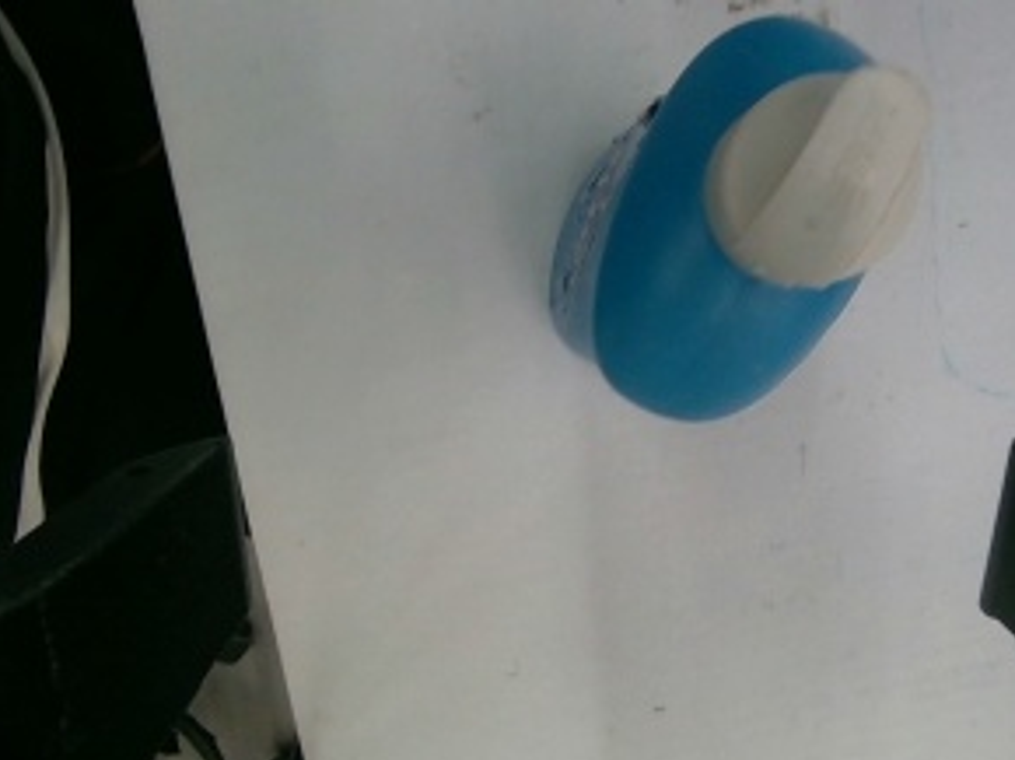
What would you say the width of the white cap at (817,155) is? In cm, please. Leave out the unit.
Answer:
3.1
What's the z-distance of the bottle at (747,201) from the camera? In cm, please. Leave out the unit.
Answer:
11.9
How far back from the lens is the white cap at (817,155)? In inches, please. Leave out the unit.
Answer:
4.4
